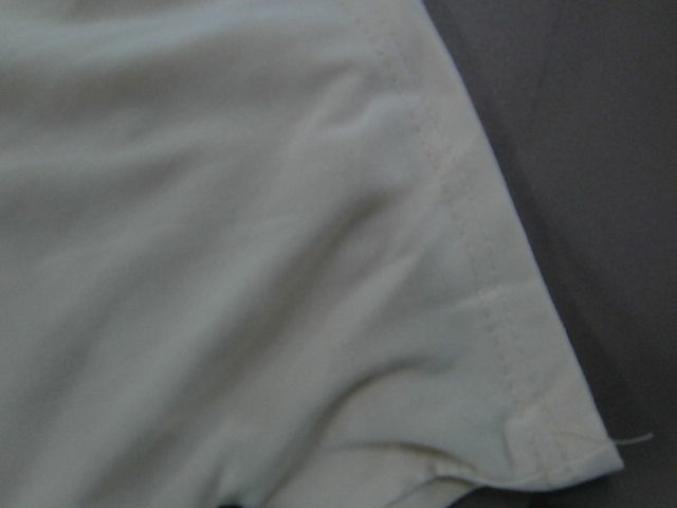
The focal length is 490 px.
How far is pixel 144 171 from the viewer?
0.138m

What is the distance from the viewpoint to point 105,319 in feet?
0.443

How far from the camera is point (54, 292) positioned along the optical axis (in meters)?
0.136

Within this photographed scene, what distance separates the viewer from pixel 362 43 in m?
0.140

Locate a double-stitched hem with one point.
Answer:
(476, 266)

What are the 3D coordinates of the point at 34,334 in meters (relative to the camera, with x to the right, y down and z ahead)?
(-0.085, 0.023, 0.135)

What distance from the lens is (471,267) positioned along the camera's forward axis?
0.436 feet

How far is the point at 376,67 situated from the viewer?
0.455 feet

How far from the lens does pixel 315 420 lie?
130 mm

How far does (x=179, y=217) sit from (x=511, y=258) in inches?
3.64

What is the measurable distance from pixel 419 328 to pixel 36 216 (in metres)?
0.112

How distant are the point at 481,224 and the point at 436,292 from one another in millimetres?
23

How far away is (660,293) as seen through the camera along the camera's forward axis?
0.440 ft

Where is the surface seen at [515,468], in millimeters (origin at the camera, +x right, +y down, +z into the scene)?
(46, 56, 127)

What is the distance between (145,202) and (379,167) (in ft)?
0.217

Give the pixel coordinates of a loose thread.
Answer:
(634, 440)
